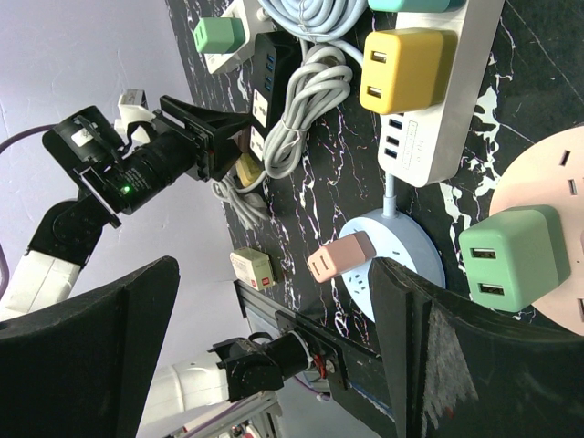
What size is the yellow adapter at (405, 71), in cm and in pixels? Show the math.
Real span: about 5.0 cm
Edges: (363, 67), (449, 76)
Span in the image = sqrt((449 - 363)^2 + (76 - 67)^2) = 86 px
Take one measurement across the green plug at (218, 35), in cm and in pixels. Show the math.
Real span: about 5.7 cm
Edges: (193, 35), (245, 35)
Span in the image = 245 - 193 = 52 px
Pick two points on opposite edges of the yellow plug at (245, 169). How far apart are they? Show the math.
Real span: about 4.1 cm
Edges: (238, 159), (254, 181)
Span in the image = sqrt((254 - 238)^2 + (181 - 159)^2) = 27 px
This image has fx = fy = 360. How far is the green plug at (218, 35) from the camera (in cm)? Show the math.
Distance from the camera = focal length * real span / span in the image = 360 * 5.7 / 52 = 39.5 cm
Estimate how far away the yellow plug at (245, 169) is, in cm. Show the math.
Distance from the camera = focal length * real span / span in the image = 360 * 4.1 / 27 = 54.7 cm
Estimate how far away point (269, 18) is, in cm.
39.4
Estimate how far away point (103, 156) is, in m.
0.38
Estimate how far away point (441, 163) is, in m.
0.24
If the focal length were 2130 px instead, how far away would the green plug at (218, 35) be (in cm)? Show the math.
Distance from the camera = focal length * real span / span in the image = 2130 * 5.7 / 52 = 233.5 cm
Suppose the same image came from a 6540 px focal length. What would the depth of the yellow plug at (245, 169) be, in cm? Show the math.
Distance from the camera = focal length * real span / span in the image = 6540 * 4.1 / 27 = 993.1 cm
